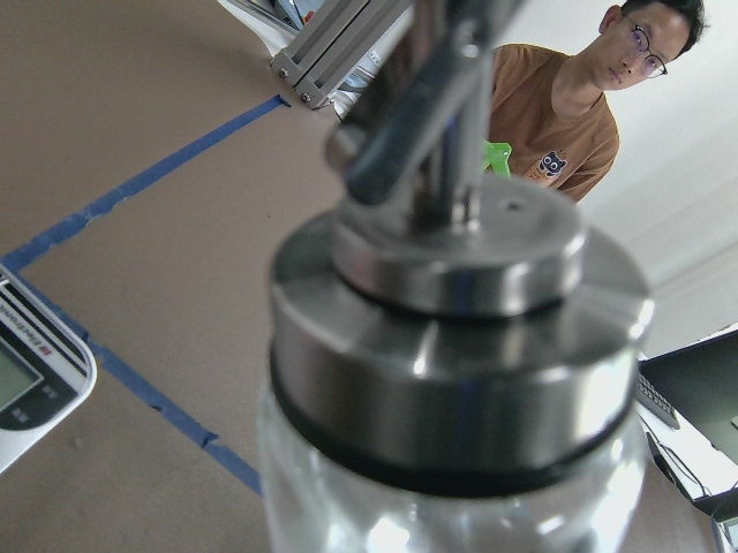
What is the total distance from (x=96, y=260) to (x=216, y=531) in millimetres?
154

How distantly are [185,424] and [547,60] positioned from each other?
4.564ft

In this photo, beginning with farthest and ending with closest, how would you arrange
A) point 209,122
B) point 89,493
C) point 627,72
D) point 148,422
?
point 627,72 > point 209,122 > point 148,422 > point 89,493

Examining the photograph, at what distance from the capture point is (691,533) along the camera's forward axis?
682 mm

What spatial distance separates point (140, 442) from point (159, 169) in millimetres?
190

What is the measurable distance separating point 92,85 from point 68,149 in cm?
7.0

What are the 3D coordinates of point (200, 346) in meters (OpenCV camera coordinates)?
(-0.097, 0.041, 0.305)

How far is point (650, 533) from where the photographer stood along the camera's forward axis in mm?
598

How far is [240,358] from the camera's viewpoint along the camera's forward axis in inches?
12.61

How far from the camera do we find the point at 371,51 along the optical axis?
1.744ft

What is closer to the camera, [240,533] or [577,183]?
[240,533]

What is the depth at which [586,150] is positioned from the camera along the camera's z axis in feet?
4.633

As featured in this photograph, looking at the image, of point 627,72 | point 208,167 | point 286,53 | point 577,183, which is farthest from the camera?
point 577,183

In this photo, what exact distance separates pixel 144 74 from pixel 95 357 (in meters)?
0.245

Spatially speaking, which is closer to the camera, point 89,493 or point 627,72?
point 89,493

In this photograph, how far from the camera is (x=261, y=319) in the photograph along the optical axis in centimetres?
35.1

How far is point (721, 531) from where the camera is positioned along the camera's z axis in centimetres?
76.4

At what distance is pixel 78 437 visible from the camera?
23.2 cm

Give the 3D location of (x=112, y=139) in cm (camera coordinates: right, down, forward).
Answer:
(-16.7, -8.7, 34.4)

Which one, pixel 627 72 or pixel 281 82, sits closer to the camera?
pixel 281 82

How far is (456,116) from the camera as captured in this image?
21.1 cm

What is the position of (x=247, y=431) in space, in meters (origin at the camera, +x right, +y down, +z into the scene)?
(-0.068, 0.087, 0.296)

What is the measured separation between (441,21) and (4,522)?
240 millimetres
